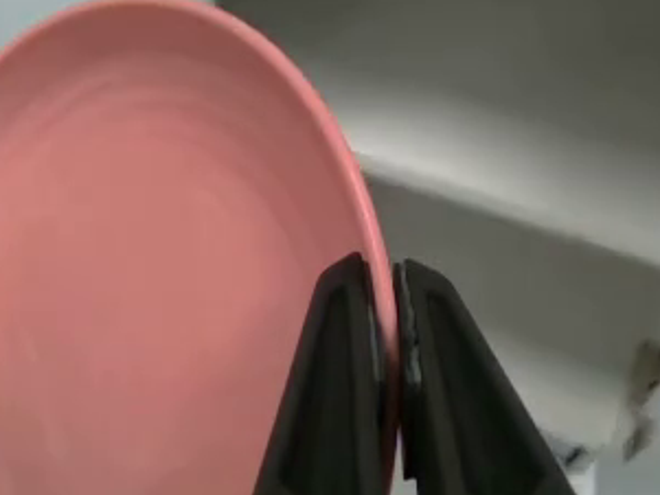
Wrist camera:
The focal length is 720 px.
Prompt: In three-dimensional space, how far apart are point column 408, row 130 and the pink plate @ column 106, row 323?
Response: approx. 396 mm

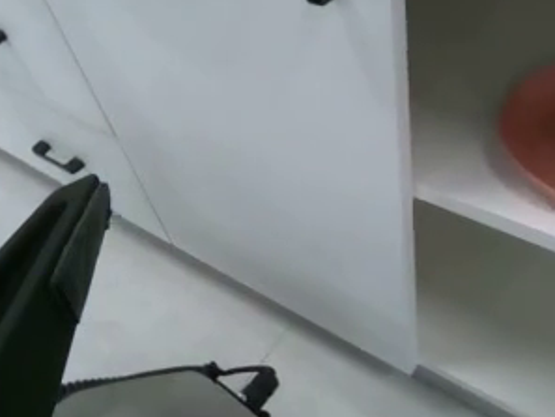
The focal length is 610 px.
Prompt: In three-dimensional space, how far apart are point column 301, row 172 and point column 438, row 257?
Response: approx. 307 mm

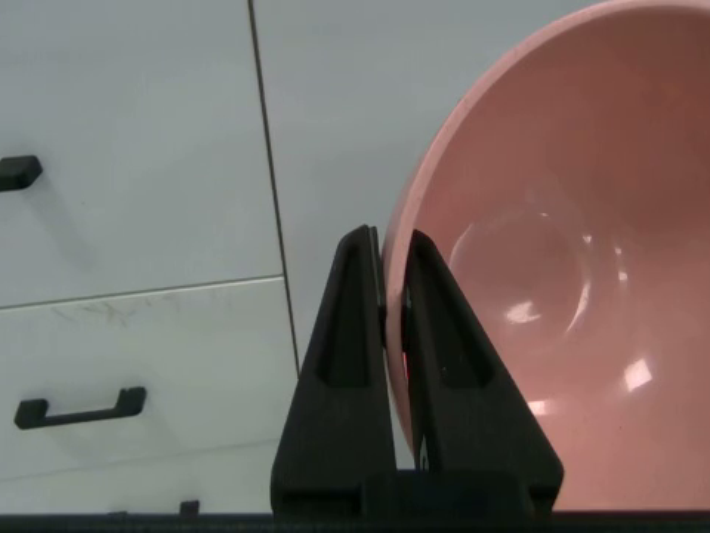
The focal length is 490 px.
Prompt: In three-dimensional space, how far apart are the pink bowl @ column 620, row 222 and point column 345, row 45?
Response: approx. 182 mm

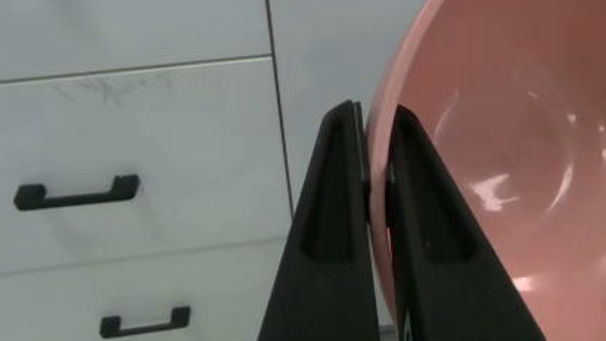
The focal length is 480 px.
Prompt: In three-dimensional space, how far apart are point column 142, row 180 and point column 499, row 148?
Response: approx. 365 mm

